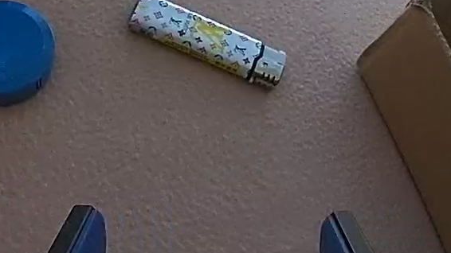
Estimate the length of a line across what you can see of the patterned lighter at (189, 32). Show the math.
Physical span ≈ 8.2 cm
Edges: (133, 8), (282, 73)
Apparent span = sqrt((282 - 133)^2 + (73 - 8)^2) = 163 px
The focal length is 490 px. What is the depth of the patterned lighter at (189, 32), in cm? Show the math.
Distance = focal length * physical span / apparent span = 490 * 8.2 / 163 = 24.7 cm
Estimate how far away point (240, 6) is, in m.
0.28
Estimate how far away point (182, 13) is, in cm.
24.5
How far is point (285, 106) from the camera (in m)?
0.25
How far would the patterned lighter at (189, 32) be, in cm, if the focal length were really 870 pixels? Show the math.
Distance = focal length * physical span / apparent span = 870 * 8.2 / 163 = 43.8 cm
